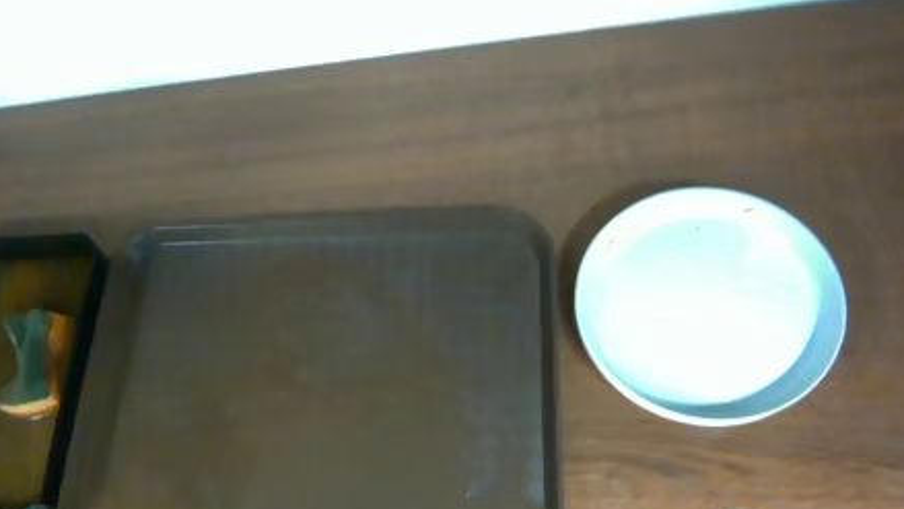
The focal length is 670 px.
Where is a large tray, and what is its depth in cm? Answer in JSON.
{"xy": [328, 394], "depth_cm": 56.3}
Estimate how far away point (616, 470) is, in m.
0.50
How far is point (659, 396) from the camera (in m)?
0.51
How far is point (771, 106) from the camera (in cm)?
58.7
